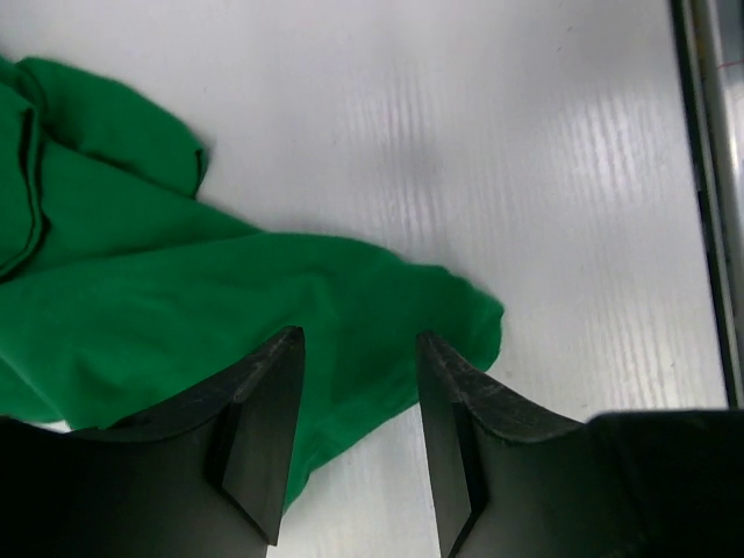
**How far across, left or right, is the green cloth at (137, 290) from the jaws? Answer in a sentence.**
My estimate is 100 millimeters left.

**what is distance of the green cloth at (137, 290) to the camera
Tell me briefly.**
Looks like 201 millimeters.

